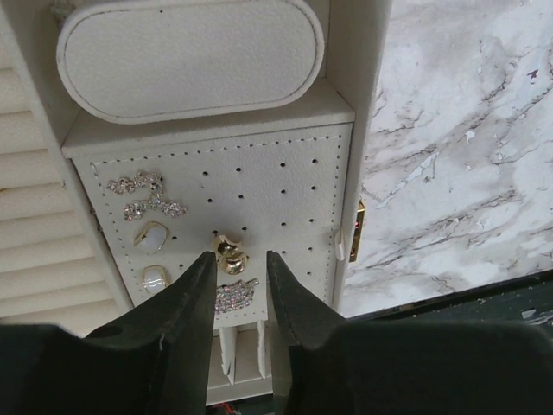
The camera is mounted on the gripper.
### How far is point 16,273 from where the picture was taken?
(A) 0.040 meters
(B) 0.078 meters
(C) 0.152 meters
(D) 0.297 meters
(C) 0.152 meters

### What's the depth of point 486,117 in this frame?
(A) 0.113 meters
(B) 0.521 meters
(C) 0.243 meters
(C) 0.243 meters

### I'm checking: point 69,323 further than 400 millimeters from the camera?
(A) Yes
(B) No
(B) No

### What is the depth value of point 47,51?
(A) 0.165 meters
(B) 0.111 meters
(B) 0.111 meters

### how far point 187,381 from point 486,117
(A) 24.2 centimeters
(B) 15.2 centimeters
(A) 24.2 centimeters

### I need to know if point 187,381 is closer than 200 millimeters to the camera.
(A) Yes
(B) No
(A) Yes

